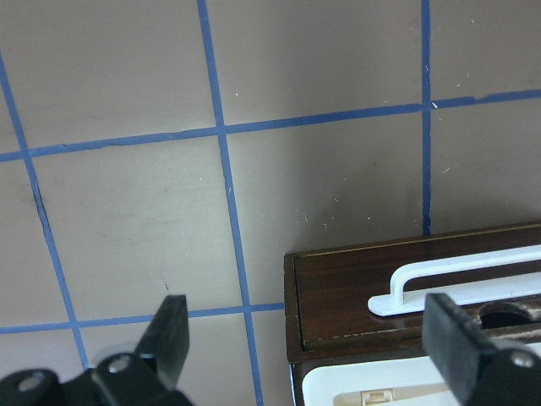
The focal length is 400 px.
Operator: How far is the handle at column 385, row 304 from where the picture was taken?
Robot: Around 34.8 centimetres.
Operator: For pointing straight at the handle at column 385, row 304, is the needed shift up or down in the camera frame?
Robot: Down.
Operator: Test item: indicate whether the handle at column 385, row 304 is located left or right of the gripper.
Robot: Right.
